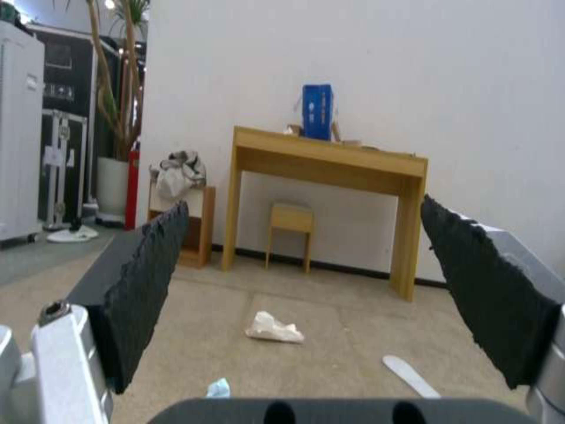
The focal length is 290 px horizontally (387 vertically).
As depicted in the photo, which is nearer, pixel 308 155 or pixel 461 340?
pixel 461 340

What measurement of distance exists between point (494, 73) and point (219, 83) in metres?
2.296

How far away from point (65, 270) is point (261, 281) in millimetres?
1167

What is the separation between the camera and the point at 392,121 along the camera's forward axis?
2425mm

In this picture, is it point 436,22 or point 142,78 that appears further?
point 142,78

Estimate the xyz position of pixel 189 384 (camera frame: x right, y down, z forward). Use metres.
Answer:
(-0.311, 0.433, 0.951)

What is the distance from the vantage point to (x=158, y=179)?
1.943m

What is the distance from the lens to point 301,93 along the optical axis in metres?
2.435

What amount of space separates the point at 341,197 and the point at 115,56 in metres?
2.650

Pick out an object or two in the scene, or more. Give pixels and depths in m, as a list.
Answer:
- crumpled white paper (273, 328): 1.273 m

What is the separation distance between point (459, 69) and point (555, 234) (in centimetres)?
135.2

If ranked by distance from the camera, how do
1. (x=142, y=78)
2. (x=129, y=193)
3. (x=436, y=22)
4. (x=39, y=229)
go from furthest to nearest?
(x=142, y=78), (x=129, y=193), (x=436, y=22), (x=39, y=229)

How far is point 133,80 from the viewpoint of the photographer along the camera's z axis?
9.136ft

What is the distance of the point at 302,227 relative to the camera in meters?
2.262

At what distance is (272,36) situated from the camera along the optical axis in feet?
7.888

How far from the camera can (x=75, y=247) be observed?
2041mm

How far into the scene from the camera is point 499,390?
1.183m

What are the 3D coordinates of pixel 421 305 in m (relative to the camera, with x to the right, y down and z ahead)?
(0.981, 0.497, 2.025)
